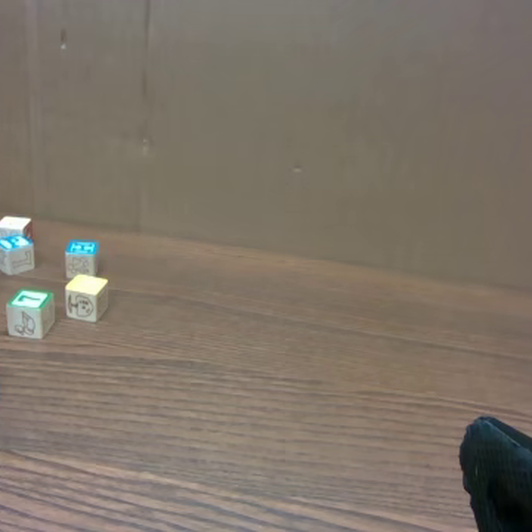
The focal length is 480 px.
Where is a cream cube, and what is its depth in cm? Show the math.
Pixel: (84, 293)
Opposite edges: (86, 275), (86, 319)
Size in the image = 319 - 275 = 44 px
True size ≈ 4.1 cm
Depth = focal length × true size / size in the image = 480 × 4.1 / 44 = 44.7 cm
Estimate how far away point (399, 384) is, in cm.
41.7
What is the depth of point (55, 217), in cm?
65.8
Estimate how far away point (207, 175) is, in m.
0.61
